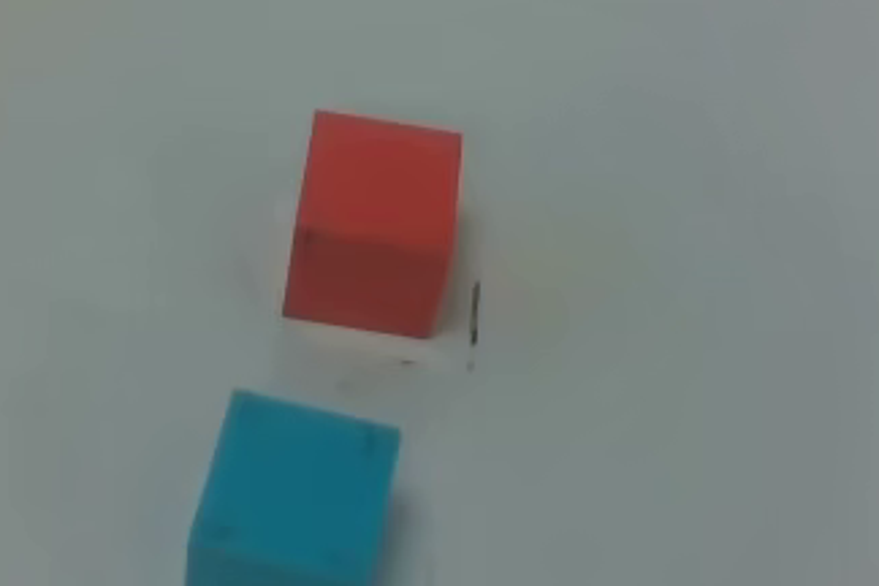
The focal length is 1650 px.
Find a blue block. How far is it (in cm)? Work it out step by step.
Location: (297, 489)
Opposite edges: (202, 502), (381, 545)
Span in pixels = √((381 - 202)² + (545 - 502)²) = 184 px
Physical span ≈ 4.0 cm
Depth = focal length · physical span / span in pixels = 1650 · 4.0 / 184 = 35.9 cm
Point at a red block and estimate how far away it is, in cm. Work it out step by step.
Location: (375, 218)
Opposite edges: (360, 326), (392, 122)
Span in pixels = √((392 - 360)² + (326 - 122)²) = 206 px
Physical span ≈ 5.3 cm
Depth = focal length · physical span / span in pixels = 1650 · 5.3 / 206 = 42.5 cm
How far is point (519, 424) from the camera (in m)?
0.421
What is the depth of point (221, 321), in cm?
42.8
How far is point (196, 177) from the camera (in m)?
0.458
